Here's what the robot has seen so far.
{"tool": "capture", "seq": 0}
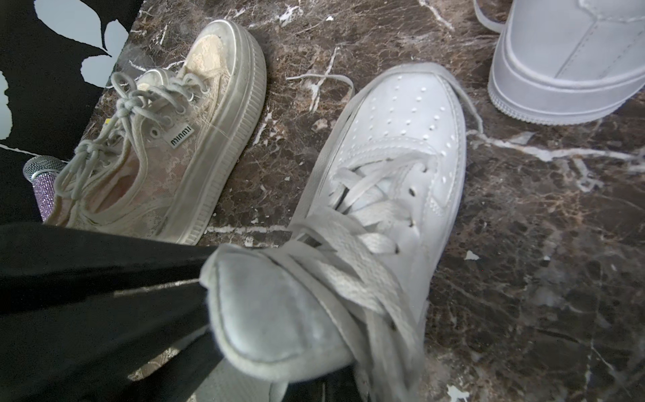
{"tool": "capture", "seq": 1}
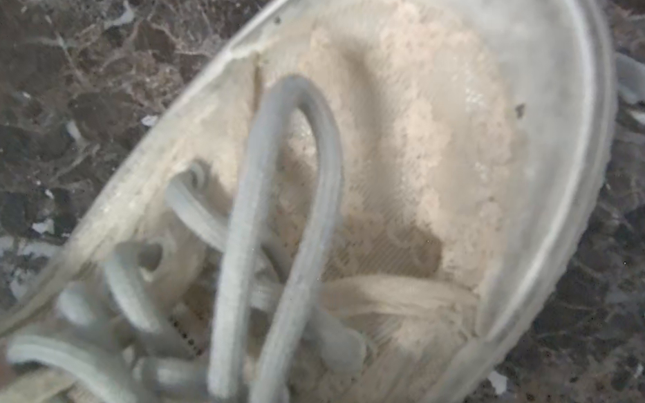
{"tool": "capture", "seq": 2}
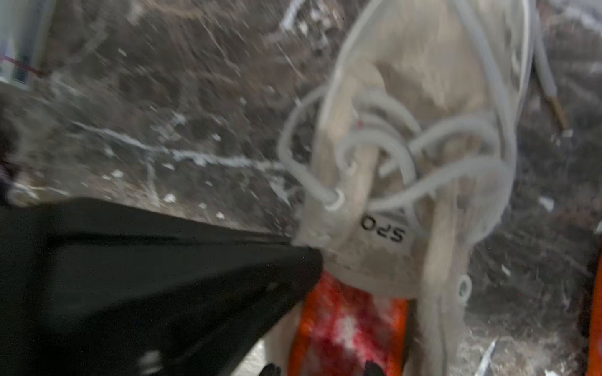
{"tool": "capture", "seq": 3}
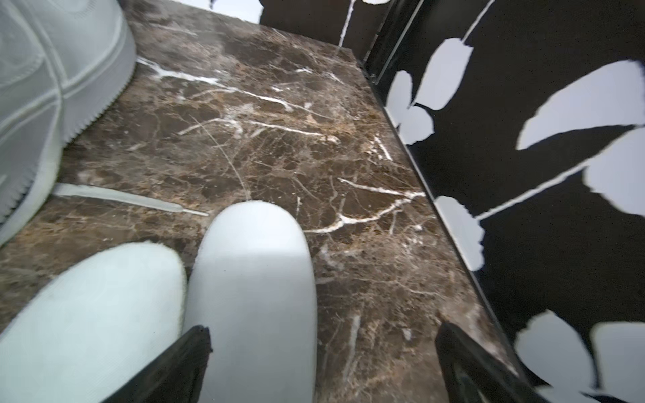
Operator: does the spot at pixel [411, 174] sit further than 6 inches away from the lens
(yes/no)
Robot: Yes.
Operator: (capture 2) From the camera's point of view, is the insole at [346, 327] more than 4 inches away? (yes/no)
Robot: Yes.
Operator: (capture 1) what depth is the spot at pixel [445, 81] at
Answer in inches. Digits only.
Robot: 3.7
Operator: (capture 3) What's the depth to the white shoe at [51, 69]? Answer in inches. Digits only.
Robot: 5.5
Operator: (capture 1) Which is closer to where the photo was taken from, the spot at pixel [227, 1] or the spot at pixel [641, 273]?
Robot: spot at pixel [641, 273]
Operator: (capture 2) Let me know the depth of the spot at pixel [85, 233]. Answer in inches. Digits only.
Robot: 2.9
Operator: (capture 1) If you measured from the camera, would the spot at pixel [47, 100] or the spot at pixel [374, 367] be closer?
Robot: spot at pixel [374, 367]
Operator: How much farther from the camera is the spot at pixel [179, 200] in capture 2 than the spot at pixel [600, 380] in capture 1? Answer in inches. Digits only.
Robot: 3.7
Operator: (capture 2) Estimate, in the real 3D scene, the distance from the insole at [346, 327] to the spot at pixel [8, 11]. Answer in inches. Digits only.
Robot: 14.2
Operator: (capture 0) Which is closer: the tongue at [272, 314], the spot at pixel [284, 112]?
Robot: tongue at [272, 314]
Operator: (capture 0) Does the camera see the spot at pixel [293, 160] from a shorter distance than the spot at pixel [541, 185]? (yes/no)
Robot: No.
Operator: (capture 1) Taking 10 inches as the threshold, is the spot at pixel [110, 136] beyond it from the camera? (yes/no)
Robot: No.
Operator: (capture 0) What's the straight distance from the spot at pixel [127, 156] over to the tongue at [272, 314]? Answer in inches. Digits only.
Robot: 9.4
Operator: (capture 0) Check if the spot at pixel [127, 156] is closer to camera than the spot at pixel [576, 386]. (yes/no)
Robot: No.
